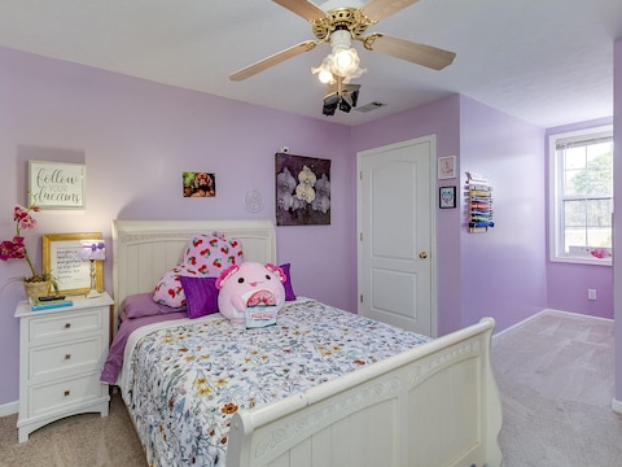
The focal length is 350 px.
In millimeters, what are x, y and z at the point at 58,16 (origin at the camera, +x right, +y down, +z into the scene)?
(-1431, -1234, 1916)

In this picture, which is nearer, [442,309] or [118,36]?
[118,36]

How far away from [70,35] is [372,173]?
2.97 meters

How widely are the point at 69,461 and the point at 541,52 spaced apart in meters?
3.88

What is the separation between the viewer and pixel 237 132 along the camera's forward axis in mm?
3312

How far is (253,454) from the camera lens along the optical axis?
996 mm

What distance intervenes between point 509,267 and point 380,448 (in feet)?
10.7

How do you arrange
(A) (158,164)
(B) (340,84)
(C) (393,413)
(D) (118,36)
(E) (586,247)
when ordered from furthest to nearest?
(E) (586,247) > (A) (158,164) > (D) (118,36) > (B) (340,84) > (C) (393,413)

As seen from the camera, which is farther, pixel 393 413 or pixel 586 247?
pixel 586 247

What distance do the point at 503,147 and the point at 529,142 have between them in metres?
0.74

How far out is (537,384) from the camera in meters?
2.81

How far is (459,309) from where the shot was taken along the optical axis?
3230 mm

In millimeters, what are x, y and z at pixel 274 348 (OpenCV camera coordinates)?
(-196, 601, 1842)

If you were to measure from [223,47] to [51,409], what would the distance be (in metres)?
2.53

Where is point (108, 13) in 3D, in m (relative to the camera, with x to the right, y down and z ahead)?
(-1.14, -1.23, 1.90)

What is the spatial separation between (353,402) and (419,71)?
2.46 m

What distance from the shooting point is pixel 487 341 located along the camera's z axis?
1828mm

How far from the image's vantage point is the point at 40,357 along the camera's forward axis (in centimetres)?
210

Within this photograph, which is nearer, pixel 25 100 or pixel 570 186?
pixel 25 100

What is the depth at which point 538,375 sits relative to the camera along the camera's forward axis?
2.97m

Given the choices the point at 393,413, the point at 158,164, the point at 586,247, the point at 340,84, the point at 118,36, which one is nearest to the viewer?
the point at 393,413

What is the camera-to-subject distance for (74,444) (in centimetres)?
206

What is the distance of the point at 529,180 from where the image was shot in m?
4.26
